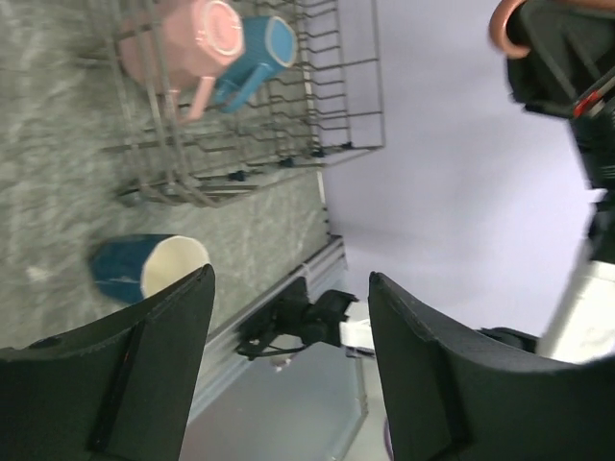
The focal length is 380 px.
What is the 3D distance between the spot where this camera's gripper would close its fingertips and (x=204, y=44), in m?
0.276

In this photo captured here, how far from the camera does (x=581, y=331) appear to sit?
1.278 feet

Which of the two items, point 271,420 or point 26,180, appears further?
point 271,420

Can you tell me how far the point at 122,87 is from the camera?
0.421 metres

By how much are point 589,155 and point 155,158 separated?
45.6 centimetres

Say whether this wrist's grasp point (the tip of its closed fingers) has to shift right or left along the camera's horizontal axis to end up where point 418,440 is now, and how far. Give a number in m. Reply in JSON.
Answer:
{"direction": "right", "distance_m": 0.031}

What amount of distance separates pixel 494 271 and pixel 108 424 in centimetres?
80.6

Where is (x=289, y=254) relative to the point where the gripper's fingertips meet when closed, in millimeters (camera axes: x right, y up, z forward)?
(-26, -25, 582)

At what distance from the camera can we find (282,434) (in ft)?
2.399

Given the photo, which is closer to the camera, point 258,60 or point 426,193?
point 258,60

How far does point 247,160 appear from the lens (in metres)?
0.606

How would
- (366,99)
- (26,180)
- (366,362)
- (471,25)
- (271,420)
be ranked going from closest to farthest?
(26,180) → (471,25) → (271,420) → (366,99) → (366,362)

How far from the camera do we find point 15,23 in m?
0.335

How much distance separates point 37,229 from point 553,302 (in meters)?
0.835

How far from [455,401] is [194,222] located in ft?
1.621

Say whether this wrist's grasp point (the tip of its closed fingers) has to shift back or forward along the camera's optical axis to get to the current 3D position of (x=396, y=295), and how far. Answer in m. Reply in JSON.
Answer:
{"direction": "back", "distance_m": 0.035}

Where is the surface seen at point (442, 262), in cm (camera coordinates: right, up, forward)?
(29.3, -6.4, 80.7)

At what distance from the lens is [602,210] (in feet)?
1.140

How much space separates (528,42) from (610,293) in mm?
262

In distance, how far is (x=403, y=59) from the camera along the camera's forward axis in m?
0.699

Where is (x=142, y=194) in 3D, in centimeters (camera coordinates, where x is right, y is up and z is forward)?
(-19.6, 4.6, 44.8)

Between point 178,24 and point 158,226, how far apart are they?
0.237 meters

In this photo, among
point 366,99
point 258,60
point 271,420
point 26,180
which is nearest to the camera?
point 26,180

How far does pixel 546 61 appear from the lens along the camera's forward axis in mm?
260

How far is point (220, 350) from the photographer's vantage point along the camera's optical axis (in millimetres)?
573

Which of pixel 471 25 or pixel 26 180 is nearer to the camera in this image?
pixel 26 180

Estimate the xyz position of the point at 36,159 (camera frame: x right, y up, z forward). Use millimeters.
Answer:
(-256, 69, 352)
